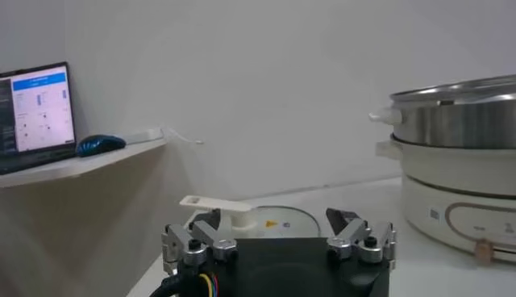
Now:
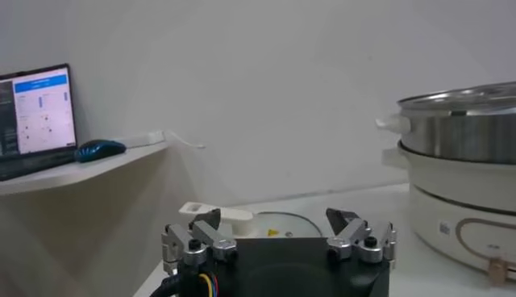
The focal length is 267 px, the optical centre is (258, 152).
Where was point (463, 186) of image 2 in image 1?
[451, 172]
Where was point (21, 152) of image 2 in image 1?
[19, 149]
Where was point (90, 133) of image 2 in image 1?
[89, 130]
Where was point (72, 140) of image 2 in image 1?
[71, 138]
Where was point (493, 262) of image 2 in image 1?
[479, 243]
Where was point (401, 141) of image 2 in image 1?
[393, 133]
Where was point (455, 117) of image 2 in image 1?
[444, 106]
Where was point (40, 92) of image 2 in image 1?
[39, 90]
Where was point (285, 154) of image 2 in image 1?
[281, 149]
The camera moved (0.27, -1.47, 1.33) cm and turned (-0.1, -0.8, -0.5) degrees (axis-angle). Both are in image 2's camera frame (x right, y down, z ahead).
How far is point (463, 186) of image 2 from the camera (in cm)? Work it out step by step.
Same point in image 1: (451, 172)
Lens distortion: small
With the camera's turn undone = (451, 172) rotated by (0.1, 0.8, 0.5) degrees = (457, 173)
Shift in y = 173 - 186 = -13 px
Pixels from centre = 173 - 152 = 21 px
Depth = (focal length · move down - pixels from centre · move ahead) / shift = (267 · (-1.47) - 21 · 1.33) / (-13) = (-392.49 - 27.93) / (-13) = -420.42 / (-13) = 32.3 cm
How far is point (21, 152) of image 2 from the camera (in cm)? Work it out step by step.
Same point in image 1: (19, 149)
Lens distortion: small
With the camera's turn undone = (19, 149) rotated by (0.1, 0.8, 0.5) degrees = (26, 147)
Shift in x = 26 - 21 = 5 px, too small to triangulate
Estimated depth ≈ 71.9 cm
